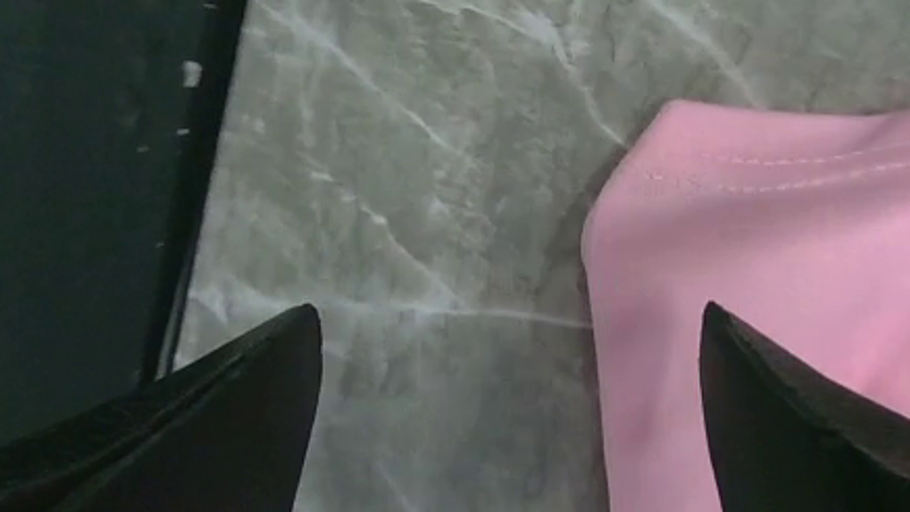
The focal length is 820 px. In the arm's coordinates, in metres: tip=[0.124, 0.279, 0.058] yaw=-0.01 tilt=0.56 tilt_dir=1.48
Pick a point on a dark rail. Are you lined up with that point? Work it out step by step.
Dark rail: pixel (19, 42)
Where the gripper would land: (505, 237)
Offset right in the image: about -0.103 m
Offset up in the image: about 0.048 m
Image right, in the arm's axes = (cos(yaw), sin(yaw)) = (cos(-0.01), sin(-0.01)) = (1.000, -0.010)
Image up, in the arm's axes = (-sin(yaw), cos(yaw)) = (0.010, 1.000)
Move = offset right * image right + offset up * image up = -0.103 * (1.000, -0.010) + 0.048 * (0.010, 1.000) = (-0.103, 0.049) m
New position = tip + move = (0.124, 0.279) + (-0.103, 0.049) = (0.021, 0.328) m
Length of the move = sqrt((-0.103)^2 + 0.049^2) = 0.114 m
Lined up (within 0.02 m)? 0.114 >= 0.02, so no
